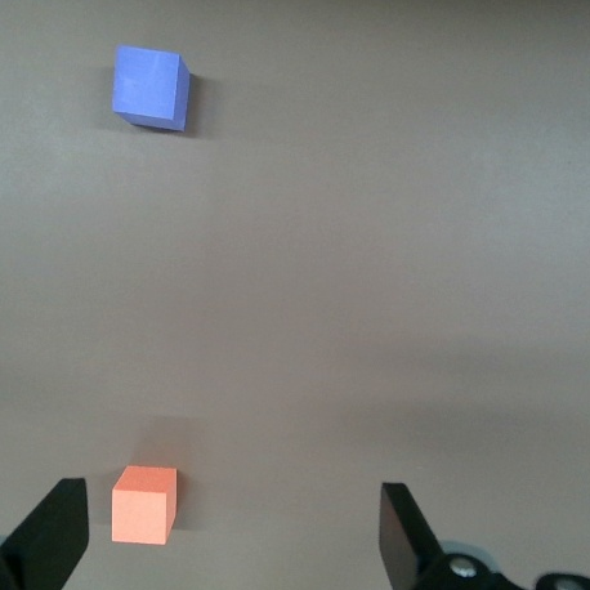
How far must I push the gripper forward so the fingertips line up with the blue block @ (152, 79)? 338 millimetres.
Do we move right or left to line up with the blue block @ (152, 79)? Left.
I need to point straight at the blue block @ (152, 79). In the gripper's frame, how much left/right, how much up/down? 99 millimetres to the left and 242 millimetres up.
